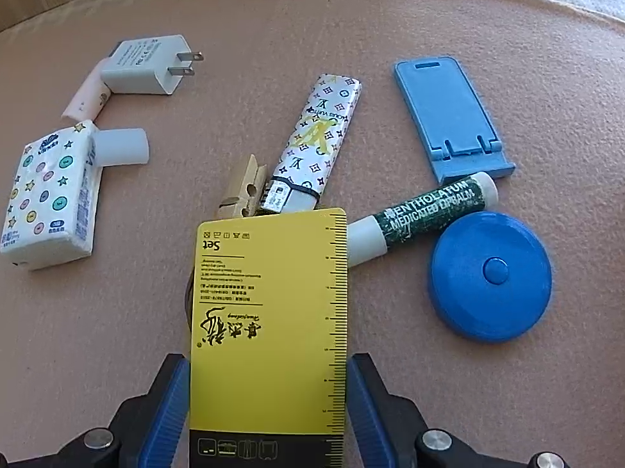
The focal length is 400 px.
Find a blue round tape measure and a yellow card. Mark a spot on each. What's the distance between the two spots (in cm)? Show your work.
Blue round tape measure: at (492, 276), depth ≈ 12.5 cm
Yellow card: at (268, 317), depth ≈ 12.2 cm
Difference across the image ≈ 8.1 cm
Depth difference = 12.5 − 12.2 = 0.3 cm
Straight-line distance = √(difference across the image² + depth difference²) = √(8.1² + 0.3²) = 8.1 cm
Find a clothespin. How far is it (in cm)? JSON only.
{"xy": [242, 193], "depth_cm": 16.0}
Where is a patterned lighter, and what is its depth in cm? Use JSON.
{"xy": [319, 138], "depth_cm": 16.5}
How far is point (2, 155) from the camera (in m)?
0.251
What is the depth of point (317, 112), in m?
0.171
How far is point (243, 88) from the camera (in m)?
0.202
